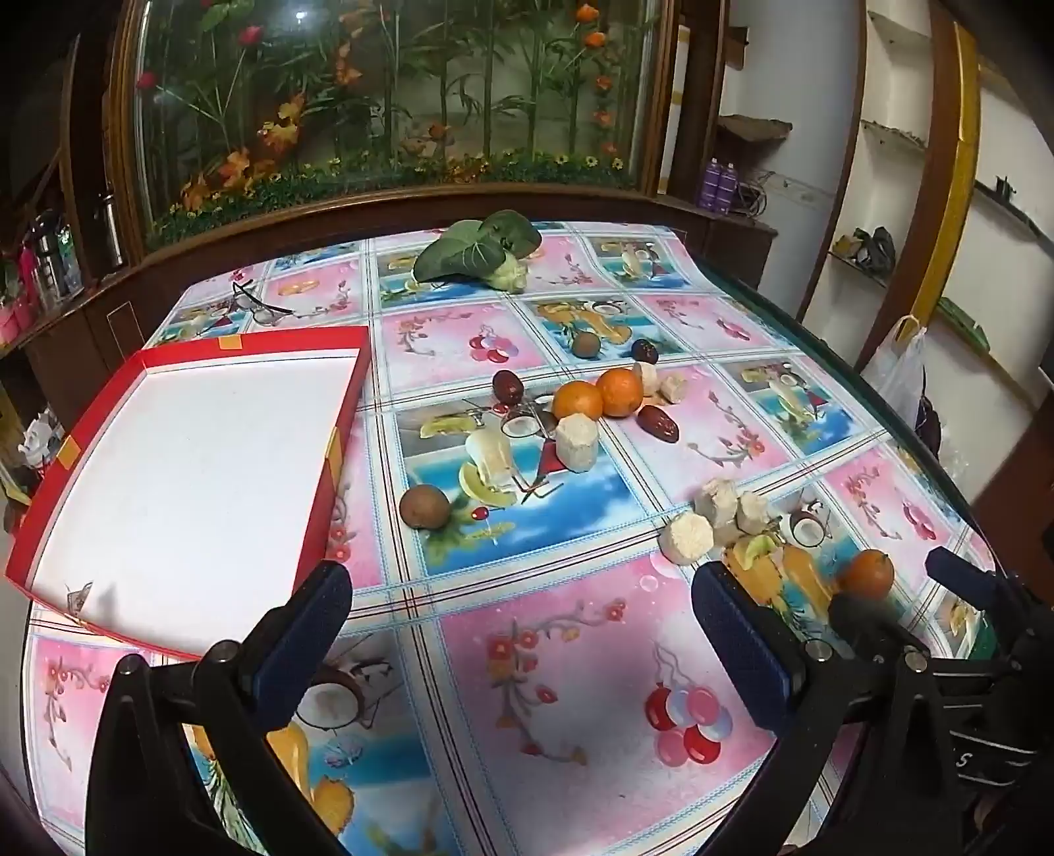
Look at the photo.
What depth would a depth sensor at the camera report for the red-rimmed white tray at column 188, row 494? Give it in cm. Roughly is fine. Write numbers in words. Eighteen centimetres
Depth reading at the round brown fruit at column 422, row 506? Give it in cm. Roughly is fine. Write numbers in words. Eighteen centimetres
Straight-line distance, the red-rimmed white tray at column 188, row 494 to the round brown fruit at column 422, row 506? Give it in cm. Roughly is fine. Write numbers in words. Fifteen centimetres
